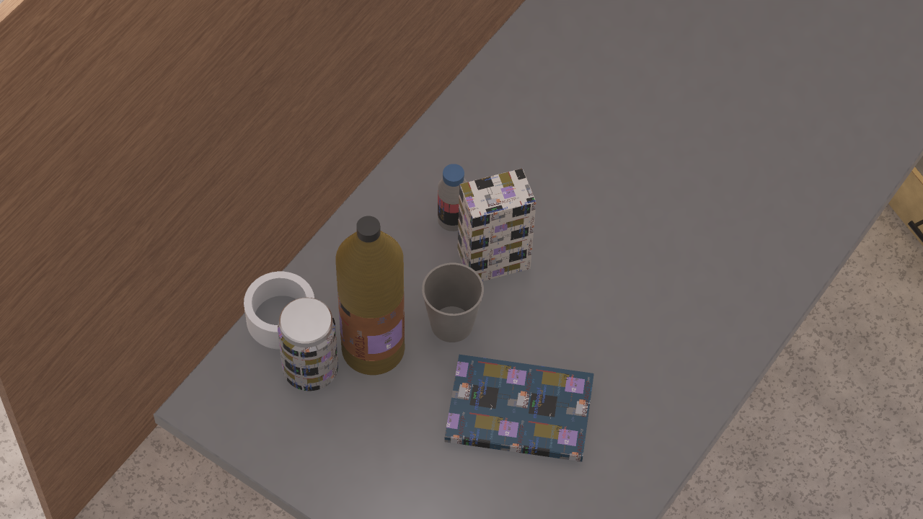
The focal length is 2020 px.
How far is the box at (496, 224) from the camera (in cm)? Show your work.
Real size ~ 10.3 cm
Edge pixels: (459, 223), (533, 225)
Size in pixels = sqrt((533 - 459)**2 + (225 - 223)**2) = 74 px
Depth = focal length * real size / size in pixels = 2020 * 10.3 / 74 = 281.2 cm
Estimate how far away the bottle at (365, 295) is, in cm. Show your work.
Real size ~ 8.5 cm
Edge pixels: (338, 296), (403, 294)
Size in pixels = sqrt((403 - 338)**2 + (296 - 294)**2) = 65 px
Depth = focal length * real size / size in pixels = 2020 * 8.5 / 65 = 264.2 cm
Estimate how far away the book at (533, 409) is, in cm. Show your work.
Real size ~ 18.7 cm
Edge pixels: (451, 398), (588, 417)
Size in pixels = sqrt((588 - 451)**2 + (417 - 398)**2) = 138 px
Depth = focal length * real size / size in pixels = 2020 * 18.7 / 138 = 273.7 cm
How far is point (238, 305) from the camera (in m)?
3.66
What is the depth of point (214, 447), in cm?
271.6
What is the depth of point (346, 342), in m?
2.73
